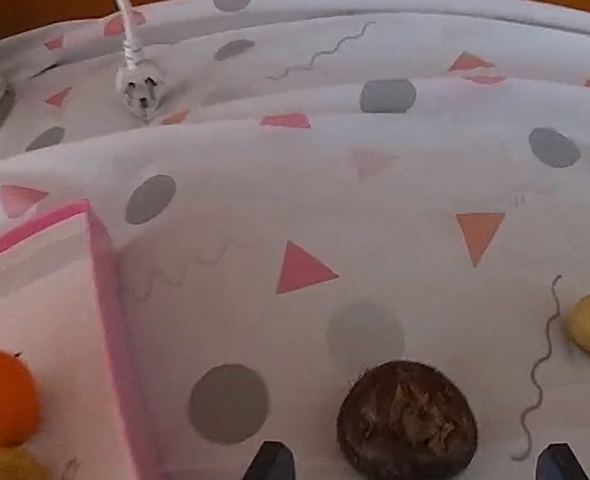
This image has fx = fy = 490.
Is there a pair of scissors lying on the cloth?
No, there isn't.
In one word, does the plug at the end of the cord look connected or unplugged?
Unplugged
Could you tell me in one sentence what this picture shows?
A dark, round, fruit-like object sits on a white cloth patterned with grey dots, reddish triangles and squiggles, with a pink-edged tray holding an orange item on the left and a pale plug on a cord behind.
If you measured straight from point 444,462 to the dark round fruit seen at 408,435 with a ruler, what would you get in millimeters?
approx 15 millimetres
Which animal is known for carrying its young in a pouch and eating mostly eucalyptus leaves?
The koala
